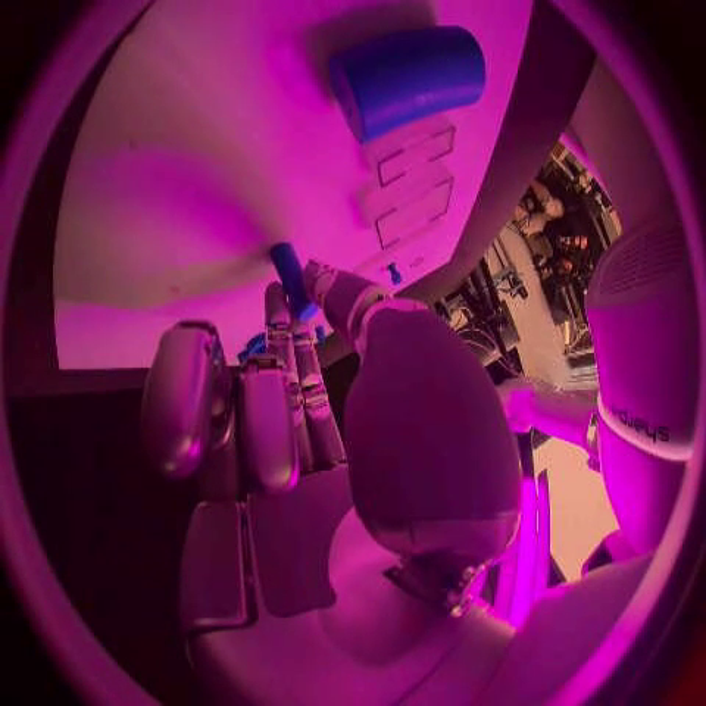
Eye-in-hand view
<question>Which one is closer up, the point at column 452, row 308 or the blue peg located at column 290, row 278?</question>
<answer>blue peg located at column 290, row 278</answer>
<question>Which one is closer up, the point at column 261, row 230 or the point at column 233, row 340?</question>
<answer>point at column 261, row 230</answer>
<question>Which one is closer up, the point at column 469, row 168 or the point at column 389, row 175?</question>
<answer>point at column 389, row 175</answer>
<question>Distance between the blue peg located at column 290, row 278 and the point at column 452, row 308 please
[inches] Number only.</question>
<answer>50.7</answer>
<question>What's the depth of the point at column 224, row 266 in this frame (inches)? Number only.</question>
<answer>4.5</answer>
